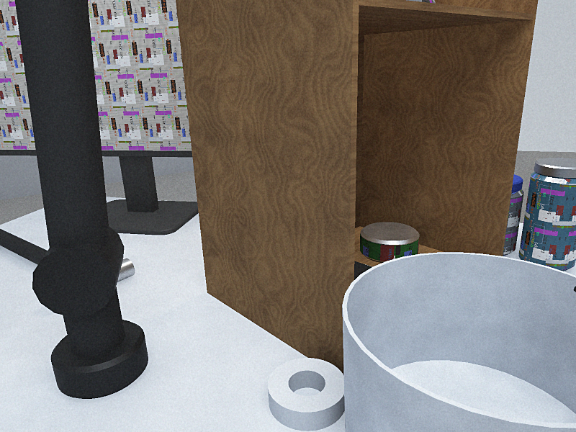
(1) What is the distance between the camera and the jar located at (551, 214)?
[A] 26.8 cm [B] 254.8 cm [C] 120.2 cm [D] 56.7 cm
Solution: D
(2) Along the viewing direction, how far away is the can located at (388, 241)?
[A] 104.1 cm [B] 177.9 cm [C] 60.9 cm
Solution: C
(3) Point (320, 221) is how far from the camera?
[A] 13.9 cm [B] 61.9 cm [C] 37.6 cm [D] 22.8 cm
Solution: C
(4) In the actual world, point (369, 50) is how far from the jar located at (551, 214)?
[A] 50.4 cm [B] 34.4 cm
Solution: B
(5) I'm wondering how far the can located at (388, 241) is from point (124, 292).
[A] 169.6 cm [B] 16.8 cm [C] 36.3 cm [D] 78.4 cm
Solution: C
